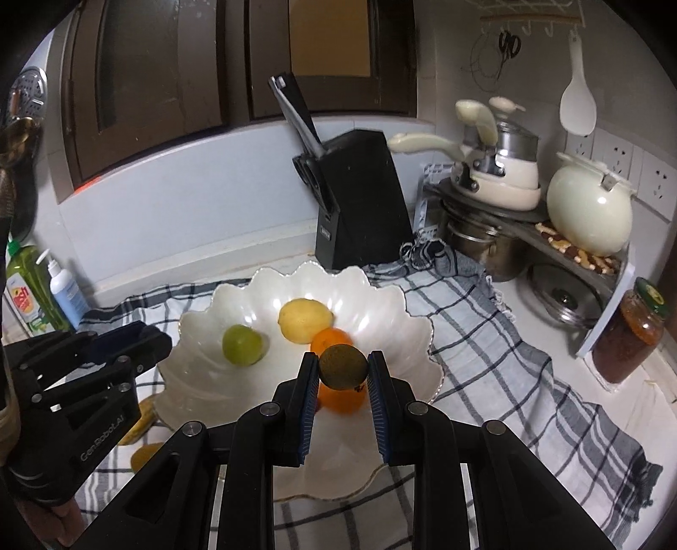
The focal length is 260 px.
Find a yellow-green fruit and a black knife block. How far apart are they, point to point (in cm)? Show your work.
Yellow-green fruit: pixel (301, 317), depth: about 28.9 cm
Black knife block: pixel (363, 220), depth: about 38.7 cm
Difference in the image plane: about 15.7 cm
Depth difference = 38.7 - 28.9 = 9.8 cm
Total distance = sqrt(difference in the image plane^2 + depth difference^2) = sqrt(15.7^2 + 9.8^2) = 18.5 cm
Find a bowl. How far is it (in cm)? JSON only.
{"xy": [205, 388], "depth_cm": 25.0}
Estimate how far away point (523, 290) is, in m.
0.399
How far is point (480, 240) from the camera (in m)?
0.372
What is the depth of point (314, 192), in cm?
37.9
